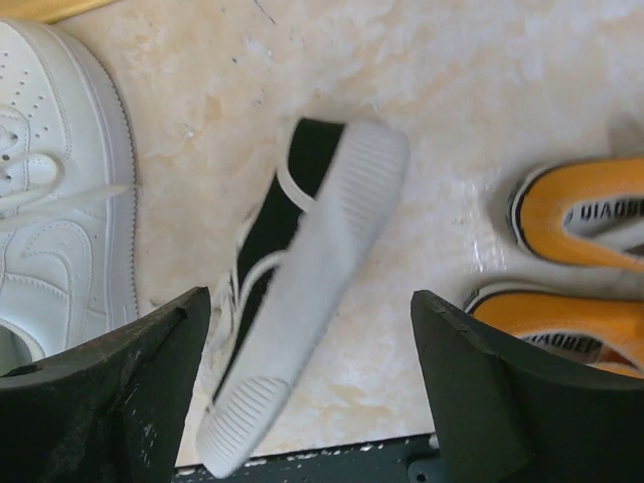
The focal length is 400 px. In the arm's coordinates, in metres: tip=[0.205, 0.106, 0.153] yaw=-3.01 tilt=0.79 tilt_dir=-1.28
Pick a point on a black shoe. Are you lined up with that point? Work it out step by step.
Black shoe: pixel (302, 292)
Going straight down, the gripper lands at: (332, 272)
Gap right in the picture ≈ -0.015 m
Gap up in the picture ≈ -0.011 m
Picture right, in the arm's axes = (cos(yaw), sin(yaw)) = (cos(-3.01), sin(-3.01)) = (-0.991, -0.131)
Picture up, in the arm's axes = (-sin(yaw), cos(yaw)) = (0.131, -0.991)
Move = gap right · picture right + gap up · picture up = -0.015 · (-0.991, -0.131) + (-0.011) · (0.131, -0.991) = (0.013, 0.013) m
New position = tip + move = (0.205, 0.106) + (0.013, 0.013) = (0.218, 0.119) m
Distance to move = √(0.013² + 0.013²) = 0.018 m
Lined up (within 0.02 m)? 0.018 < 0.02, so yes
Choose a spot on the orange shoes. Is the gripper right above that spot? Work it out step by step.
Orange shoes: pixel (579, 216)
Going straight down, the gripper lands at: (332, 272)
Gap right in the picture ≈ 0.147 m
Gap up in the picture ≈ 0.030 m
Picture right, in the arm's axes = (cos(yaw), sin(yaw)) = (cos(-3.01), sin(-3.01)) = (-0.991, -0.131)
Picture up, in the arm's axes = (-sin(yaw), cos(yaw)) = (0.131, -0.991)
Move = gap right · picture right + gap up · picture up = 0.147 · (-0.991, -0.131) + 0.030 · (0.131, -0.991) = (-0.142, -0.049) m
New position = tip + move = (0.205, 0.106) + (-0.142, -0.049) = (0.063, 0.057) m
Distance to move = √((-0.142)² + (-0.049)²) = 0.150 m
Lined up (within 0.02 m)? 0.150 ≥ 0.02, so no
